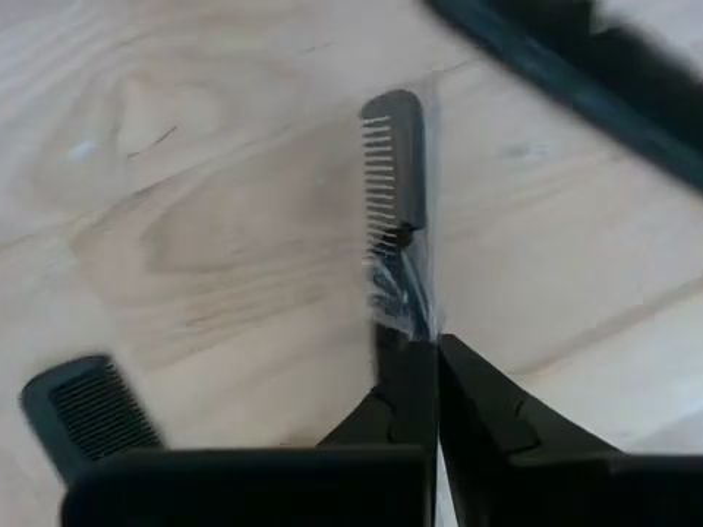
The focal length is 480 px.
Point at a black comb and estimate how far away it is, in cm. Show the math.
Pixel: (598, 66)
Edges: (585, 117), (642, 35)
Apparent span = √((642 − 585)² + (117 − 35)²) = 100 px
Actual span ≈ 2.9 cm
Distance = focal length × actual span ÷ apparent span = 480 × 2.9 ÷ 100 = 13.9 cm
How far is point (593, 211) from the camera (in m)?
0.152
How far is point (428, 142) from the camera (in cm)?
13.9
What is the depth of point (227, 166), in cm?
13.2
